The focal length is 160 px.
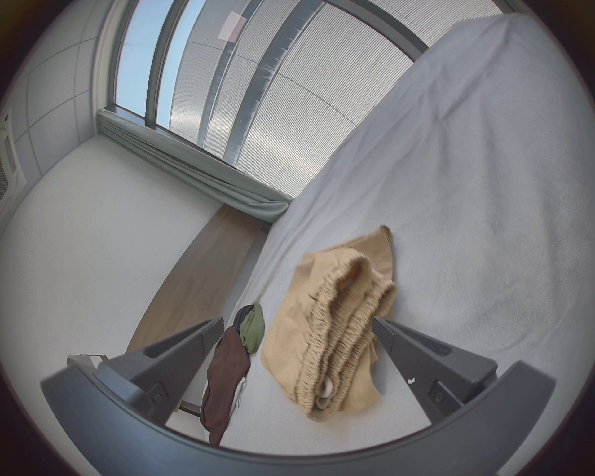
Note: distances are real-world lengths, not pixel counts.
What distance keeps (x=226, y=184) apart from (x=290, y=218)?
2.172ft

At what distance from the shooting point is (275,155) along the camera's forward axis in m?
1.05

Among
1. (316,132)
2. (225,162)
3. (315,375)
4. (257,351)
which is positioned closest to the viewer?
(315,375)

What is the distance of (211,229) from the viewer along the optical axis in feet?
3.74

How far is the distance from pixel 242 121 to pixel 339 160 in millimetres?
780

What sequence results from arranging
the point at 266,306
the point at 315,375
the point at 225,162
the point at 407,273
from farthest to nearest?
the point at 225,162 > the point at 266,306 > the point at 407,273 > the point at 315,375

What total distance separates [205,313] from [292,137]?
4.047 ft

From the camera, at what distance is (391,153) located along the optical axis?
11.14 inches

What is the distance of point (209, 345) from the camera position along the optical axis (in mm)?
69

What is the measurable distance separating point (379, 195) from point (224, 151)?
124.1 centimetres

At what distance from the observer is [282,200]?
48.35 inches

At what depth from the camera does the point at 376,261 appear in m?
0.18

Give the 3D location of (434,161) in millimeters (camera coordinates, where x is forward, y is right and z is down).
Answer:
(169, 194, -108)

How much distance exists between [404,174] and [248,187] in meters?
1.13

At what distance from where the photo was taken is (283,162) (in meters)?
1.08

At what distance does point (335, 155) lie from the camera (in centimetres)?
77.0

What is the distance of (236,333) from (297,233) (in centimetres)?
41.6

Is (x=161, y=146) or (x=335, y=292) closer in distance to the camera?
(x=335, y=292)

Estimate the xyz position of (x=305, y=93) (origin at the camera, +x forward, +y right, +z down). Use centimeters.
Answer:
(75.2, 5.3, -86.3)

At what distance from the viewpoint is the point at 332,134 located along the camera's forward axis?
0.90m

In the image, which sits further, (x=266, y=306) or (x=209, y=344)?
(x=266, y=306)

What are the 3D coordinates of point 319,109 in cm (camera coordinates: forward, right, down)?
(80.7, 13.6, -77.7)
